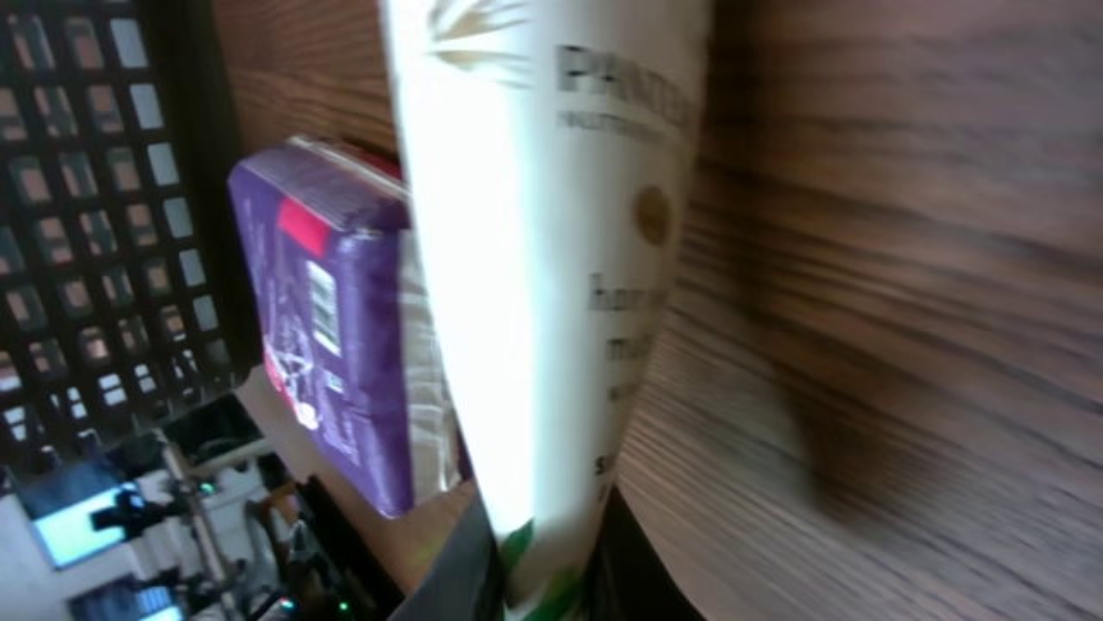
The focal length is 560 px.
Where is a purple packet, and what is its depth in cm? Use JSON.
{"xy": [319, 200], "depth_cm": 19.6}
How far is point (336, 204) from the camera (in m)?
0.192
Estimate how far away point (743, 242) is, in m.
0.132
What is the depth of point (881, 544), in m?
0.127
